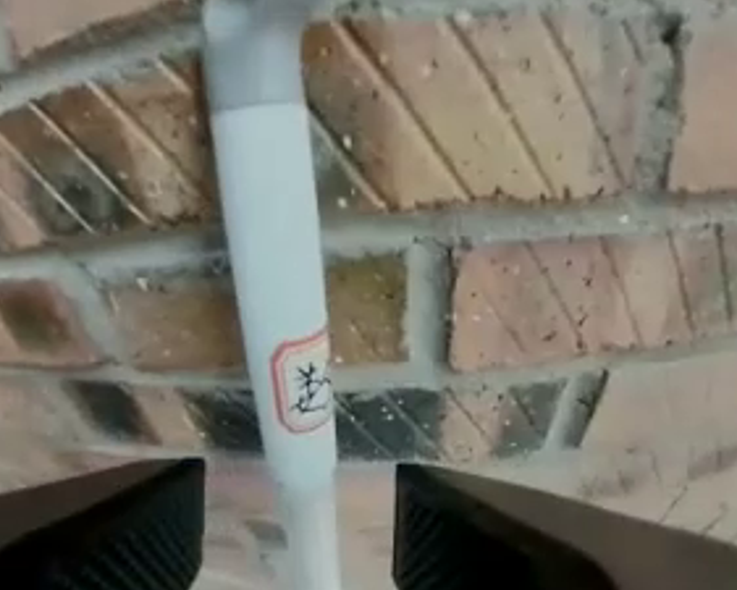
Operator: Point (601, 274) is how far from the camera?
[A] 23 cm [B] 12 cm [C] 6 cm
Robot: B
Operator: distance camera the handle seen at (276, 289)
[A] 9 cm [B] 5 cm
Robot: A
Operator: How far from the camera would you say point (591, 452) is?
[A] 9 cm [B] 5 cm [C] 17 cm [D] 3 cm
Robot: C
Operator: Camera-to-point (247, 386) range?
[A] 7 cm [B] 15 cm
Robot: B
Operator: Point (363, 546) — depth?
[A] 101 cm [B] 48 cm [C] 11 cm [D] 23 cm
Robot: D
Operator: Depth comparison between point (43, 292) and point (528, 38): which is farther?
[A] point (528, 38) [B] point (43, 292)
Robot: B
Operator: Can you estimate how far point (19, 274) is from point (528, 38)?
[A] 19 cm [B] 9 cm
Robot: A
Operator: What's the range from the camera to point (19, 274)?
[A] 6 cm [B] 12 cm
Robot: B
